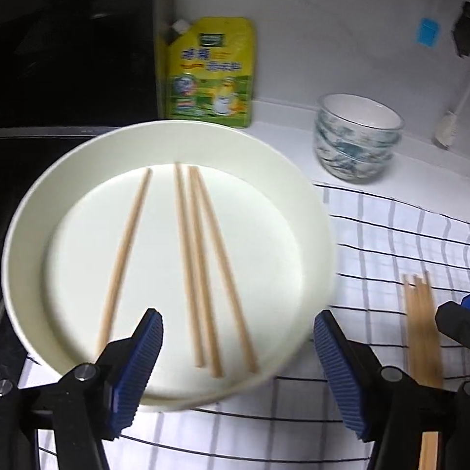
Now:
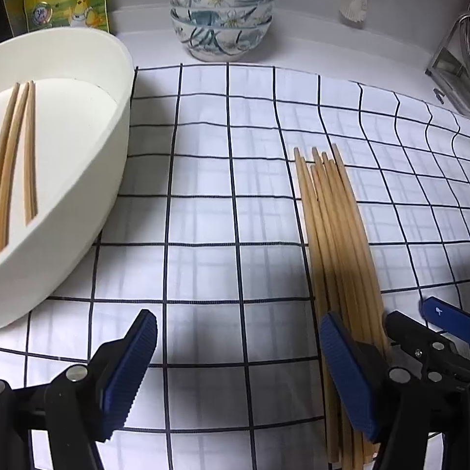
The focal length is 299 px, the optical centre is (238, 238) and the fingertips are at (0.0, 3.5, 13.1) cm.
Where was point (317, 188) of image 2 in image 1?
[414, 305]
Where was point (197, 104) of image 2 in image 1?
[340, 226]
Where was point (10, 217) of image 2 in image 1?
[214, 311]
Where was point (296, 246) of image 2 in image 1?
[401, 347]
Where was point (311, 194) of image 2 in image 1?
[411, 310]
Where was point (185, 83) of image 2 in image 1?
[330, 204]
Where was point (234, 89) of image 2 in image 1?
[364, 215]
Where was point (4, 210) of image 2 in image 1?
[207, 303]
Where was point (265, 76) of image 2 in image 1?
[385, 206]
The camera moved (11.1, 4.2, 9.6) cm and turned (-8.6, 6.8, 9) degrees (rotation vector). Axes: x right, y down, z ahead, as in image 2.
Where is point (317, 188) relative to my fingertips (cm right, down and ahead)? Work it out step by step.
Same point in image 1: (414, 305)
Lens distortion: too large to triangulate
Depth ~ 23.1 cm
Right of the camera ~ 6.3 cm
Down from the camera ~ -4.0 cm
Offset = (right, down, depth) - fingertips = (6.3, -4.0, 23.1) - (0.0, 3.5, 13.1) = (6.3, -7.5, 10.0) cm
Between the fingers? no
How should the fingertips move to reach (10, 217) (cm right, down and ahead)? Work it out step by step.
Same point in image 1: (214, 311)
Lens distortion: too large to triangulate
Depth ~ 16.1 cm
Right of the camera ~ -15.7 cm
Down from the camera ~ -1.4 cm
Offset = (right, down, depth) - fingertips = (-15.7, -1.4, 16.1) - (0.0, 3.5, 13.1) = (-15.7, -4.9, 3.0) cm
Between the fingers? no
